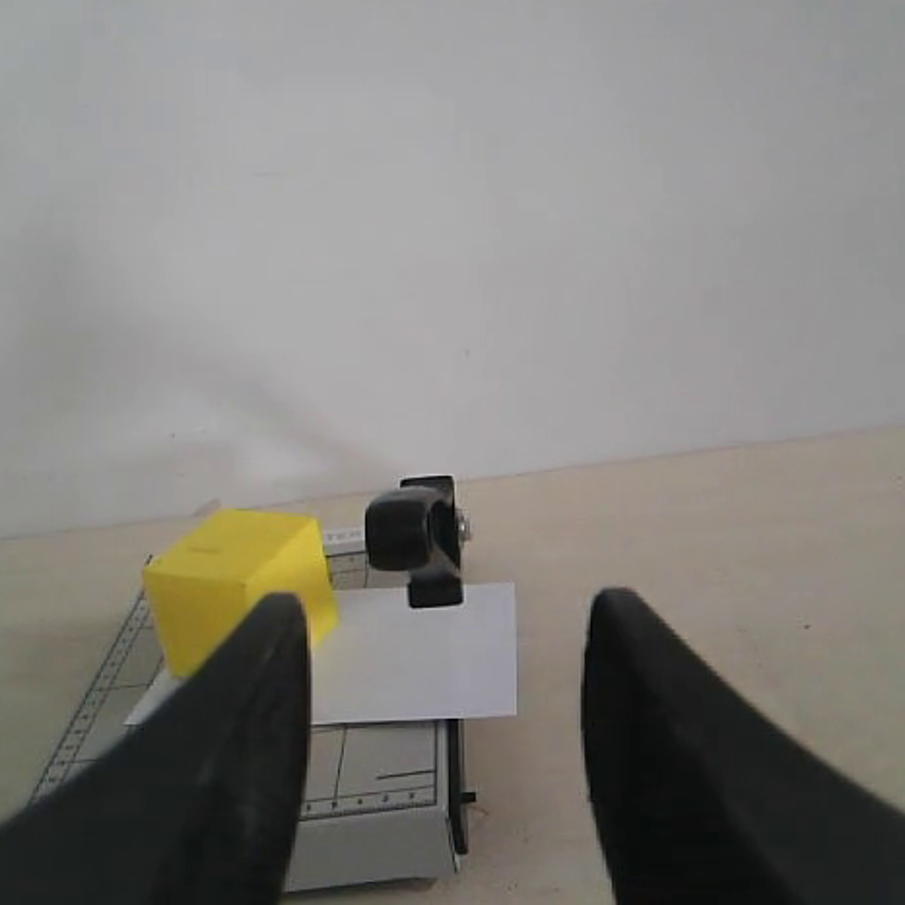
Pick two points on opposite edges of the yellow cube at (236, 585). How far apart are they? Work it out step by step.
Physical size: about 8.4 cm
Edge pixels: (151, 606), (326, 563)
Apparent size = sqrt((326 - 151)^2 + (606 - 563)^2) = 180 px
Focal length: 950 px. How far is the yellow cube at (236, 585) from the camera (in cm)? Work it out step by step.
Distance from the camera = focal length * physical size / apparent size = 950 * 8.4 / 180 = 44.3 cm
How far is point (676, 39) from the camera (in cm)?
58.5
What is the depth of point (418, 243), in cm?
63.7
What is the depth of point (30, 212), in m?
0.630
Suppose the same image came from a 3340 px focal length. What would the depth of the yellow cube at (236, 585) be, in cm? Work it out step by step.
Distance from the camera = focal length * physical size / apparent size = 3340 * 8.4 / 180 = 155.9 cm
